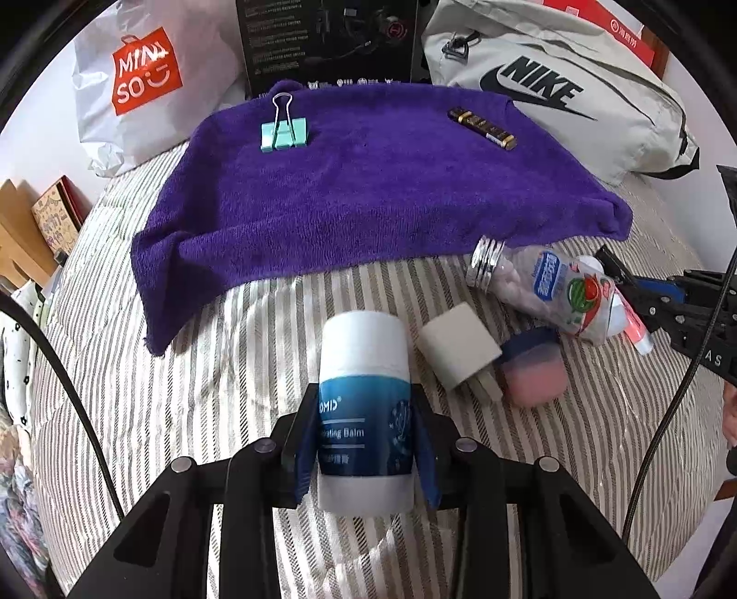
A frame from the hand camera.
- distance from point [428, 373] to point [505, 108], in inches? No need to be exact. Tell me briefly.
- The vector from point [428, 373] to point [505, 108] has a length of 12in.
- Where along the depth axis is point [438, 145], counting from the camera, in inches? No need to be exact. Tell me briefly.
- In this image, the depth of point [438, 145] is roughly 8in.
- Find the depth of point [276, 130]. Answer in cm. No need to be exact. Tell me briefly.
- In camera coordinates, point [276, 130] has a depth of 20cm.
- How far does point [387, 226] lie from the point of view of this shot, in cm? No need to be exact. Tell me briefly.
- Relative to the camera, point [387, 226] sits at a depth of 13cm.
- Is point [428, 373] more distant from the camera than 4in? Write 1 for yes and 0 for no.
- 1
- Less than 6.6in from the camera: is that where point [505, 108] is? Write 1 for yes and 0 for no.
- 0
